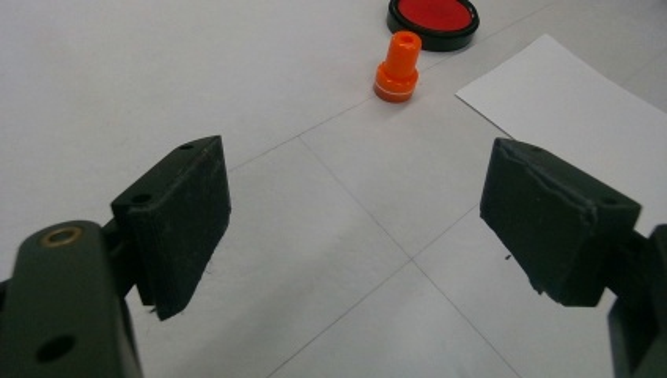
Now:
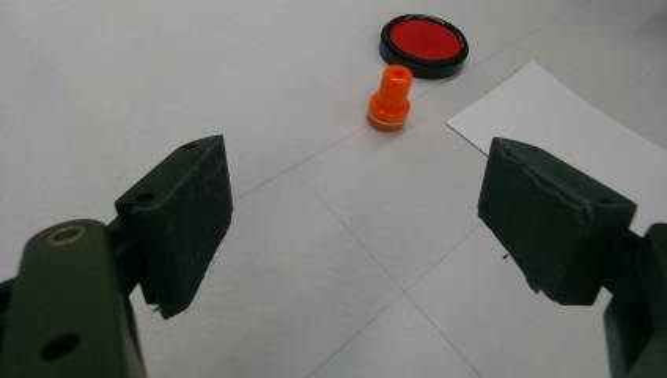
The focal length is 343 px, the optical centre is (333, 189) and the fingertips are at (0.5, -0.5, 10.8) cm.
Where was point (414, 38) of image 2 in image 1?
[423, 9]
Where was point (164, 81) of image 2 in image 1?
[167, 50]
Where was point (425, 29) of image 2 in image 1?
[434, 0]
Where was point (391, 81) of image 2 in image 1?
[399, 47]
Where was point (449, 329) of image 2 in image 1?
[456, 296]
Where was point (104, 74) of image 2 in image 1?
[107, 44]
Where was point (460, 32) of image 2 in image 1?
[470, 3]
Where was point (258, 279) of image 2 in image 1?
[262, 244]
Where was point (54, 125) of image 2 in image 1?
[56, 92]
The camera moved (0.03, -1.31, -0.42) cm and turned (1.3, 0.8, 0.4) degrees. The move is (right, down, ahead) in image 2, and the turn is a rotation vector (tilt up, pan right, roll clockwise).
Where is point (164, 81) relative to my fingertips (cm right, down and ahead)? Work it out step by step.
Same point in image 1: (167, 50)
Lens distortion: small
Corrected for the turn = (167, 50) rotated by (-1.3, -0.8, -0.4) degrees = (162, 59)
Parallax in y = 59 - 81 = -22 px
Pixels from centre = 59 - 189 = -130 px
Depth = (focal length × move down - pixels from centre × move ahead) / parallax = (343 × (-1.31) - (-130) × (-0.42)) / (-22) = (-449.33 - 54.6) / (-22) = -503.93 / (-22) = 22.9 cm
Right of the camera = (x - centre x) × depth / focal length = (164 - 333) × 22.9 / 343 = -11.3 cm
Down from the camera = (y - centre y) × depth / focal length = (81 - 189) × 22.9 / 343 = -7.2 cm
From the fingertips = (right, down, depth) - fingertips = (-11.3, -7.2, 22.9) - (0.5, -0.5, 10.8) = (-11.8, -6.7, 12.1) cm
Between the fingers? no
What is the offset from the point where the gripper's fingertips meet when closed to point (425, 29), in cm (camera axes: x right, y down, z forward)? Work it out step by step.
Same point in image 1: (434, 0)
Lens distortion: small
Corrected for the turn = (434, 0) rotated by (-1.3, -0.8, -0.4) degrees = (426, 10)
Parallax in y = 10 - 29 = -19 px
Pixels from centre = 10 - 189 = -179 px
Depth = (focal length × move down - pixels from centre × move ahead) / parallax = (343 × (-1.31) - (-179) × (-0.42)) / (-19) = (-449.33 - 75.18) / (-19) = -524.51 / (-19) = 27.6 cm
Right of the camera ≈ 7.5 cm
Down from the camera ≈ -13.0 cm
From the fingertips = (right, down, depth) - fingertips = (7.5, -13.0, 27.6) - (0.5, -0.5, 10.8) = (7.0, -12.5, 16.8) cm
Between the fingers? no
